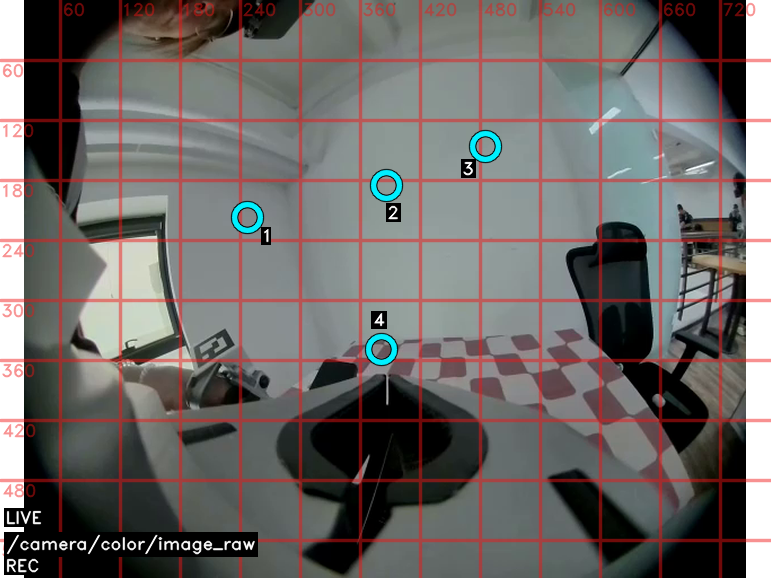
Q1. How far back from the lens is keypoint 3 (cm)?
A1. 75.2 centimeters.

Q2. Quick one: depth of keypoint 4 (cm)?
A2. Roughly 57.9 centimeters from the viewpoint.

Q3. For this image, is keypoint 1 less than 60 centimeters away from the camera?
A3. Nope.

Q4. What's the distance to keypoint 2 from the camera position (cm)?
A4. 105.6 centimeters.

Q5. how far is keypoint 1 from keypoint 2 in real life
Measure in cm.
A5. About 114.8 centimeters apart.

